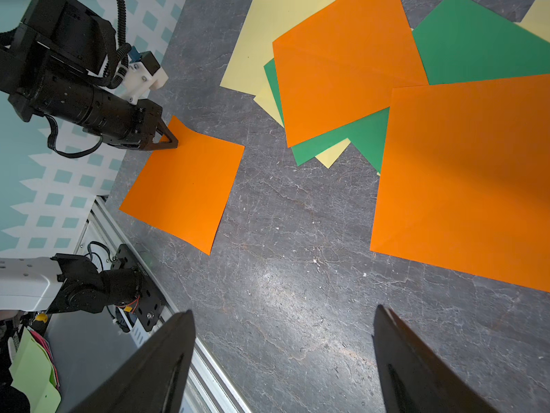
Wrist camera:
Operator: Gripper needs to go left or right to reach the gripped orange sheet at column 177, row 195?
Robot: Left.
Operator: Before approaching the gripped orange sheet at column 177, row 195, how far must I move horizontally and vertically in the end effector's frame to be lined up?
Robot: 211 mm to the left / 116 mm down.
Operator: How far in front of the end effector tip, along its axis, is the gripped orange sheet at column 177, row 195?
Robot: 363 mm.
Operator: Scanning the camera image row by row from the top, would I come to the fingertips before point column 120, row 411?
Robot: Yes.
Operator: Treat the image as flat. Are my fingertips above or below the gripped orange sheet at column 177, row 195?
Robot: Below.
